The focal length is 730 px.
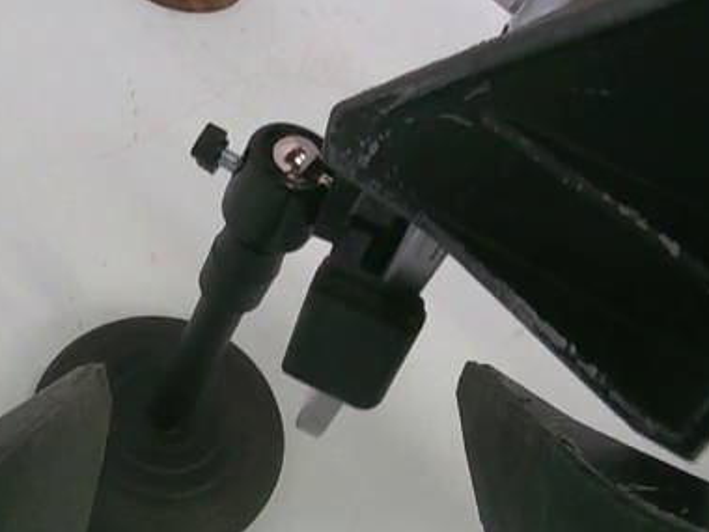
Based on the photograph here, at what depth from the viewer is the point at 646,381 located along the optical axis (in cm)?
10.2

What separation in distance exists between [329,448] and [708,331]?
0.274 metres

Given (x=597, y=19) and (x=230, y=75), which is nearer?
(x=597, y=19)

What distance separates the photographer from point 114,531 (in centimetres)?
28.9

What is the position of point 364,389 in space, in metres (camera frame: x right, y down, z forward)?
(0.002, 0.028, 0.166)

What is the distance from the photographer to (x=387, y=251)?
0.155 m

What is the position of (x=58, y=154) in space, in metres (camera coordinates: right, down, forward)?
(-0.163, -0.062, 0.390)

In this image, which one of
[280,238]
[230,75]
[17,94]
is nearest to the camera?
[280,238]

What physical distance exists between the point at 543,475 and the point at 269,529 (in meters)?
0.243

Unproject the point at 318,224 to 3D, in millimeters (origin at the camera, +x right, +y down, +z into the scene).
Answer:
(-10, -11, 203)

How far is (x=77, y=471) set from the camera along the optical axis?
12.2cm

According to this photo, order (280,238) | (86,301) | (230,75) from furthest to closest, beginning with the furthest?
(230,75)
(86,301)
(280,238)

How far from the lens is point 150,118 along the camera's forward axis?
428 millimetres

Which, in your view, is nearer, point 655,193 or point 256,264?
point 655,193

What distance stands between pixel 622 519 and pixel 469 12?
59.3 centimetres

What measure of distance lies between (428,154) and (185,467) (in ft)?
0.764

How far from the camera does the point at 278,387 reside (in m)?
0.360

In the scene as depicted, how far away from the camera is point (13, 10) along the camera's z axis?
43.9cm

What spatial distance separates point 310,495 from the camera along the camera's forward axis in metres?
0.334

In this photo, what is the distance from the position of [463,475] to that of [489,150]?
0.285 m

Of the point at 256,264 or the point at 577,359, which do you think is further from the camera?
the point at 256,264

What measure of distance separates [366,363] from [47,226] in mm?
260

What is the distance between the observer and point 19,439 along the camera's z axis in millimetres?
97
